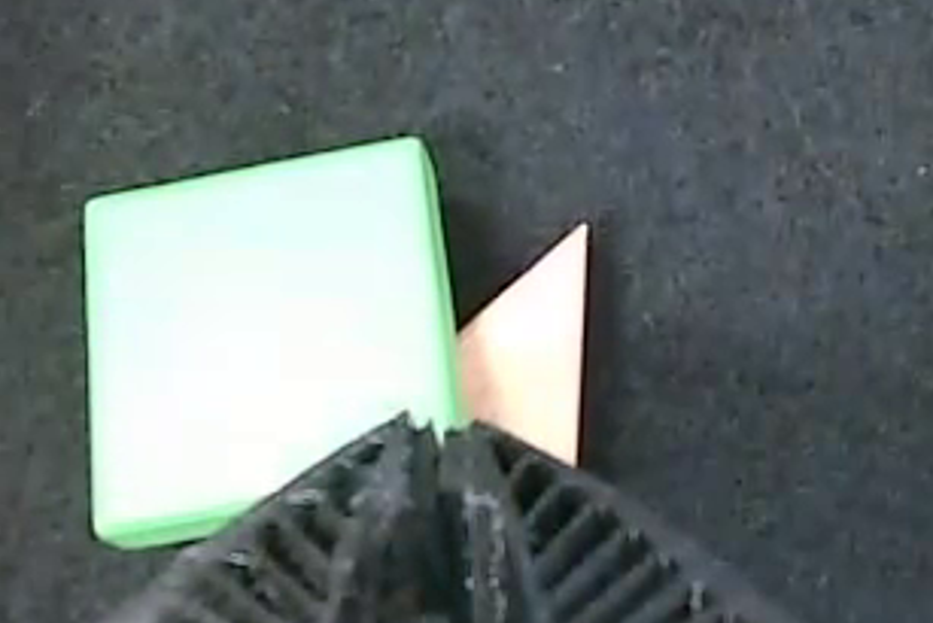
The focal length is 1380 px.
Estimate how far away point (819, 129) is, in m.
0.15
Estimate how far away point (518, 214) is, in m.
0.15
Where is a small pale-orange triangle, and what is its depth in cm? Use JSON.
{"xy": [533, 366], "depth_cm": 13.9}
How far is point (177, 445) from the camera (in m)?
0.13
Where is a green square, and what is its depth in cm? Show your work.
Location: (262, 338)
Endpoints: (85, 378), (452, 307)
Apparent size = sqrt((452 - 85)**2 + (378 - 307)**2) = 374 px
Real size ~ 3.6 cm
Distance from the camera = focal length * real size / apparent size = 1380 * 3.6 / 374 = 13.3 cm
